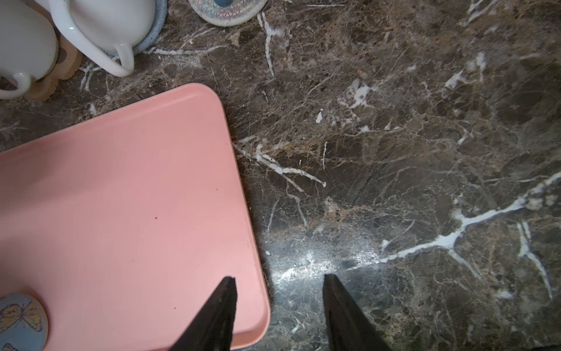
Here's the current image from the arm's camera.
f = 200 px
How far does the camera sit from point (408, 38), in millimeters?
It's about 201 millimeters away.

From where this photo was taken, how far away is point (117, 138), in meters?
Maybe 0.237 meters.

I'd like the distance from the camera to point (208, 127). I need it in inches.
Looks like 8.8 inches.

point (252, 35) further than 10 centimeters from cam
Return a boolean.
True

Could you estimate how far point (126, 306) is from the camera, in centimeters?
The depth is 23.3 centimeters.

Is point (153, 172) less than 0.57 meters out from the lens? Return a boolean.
True

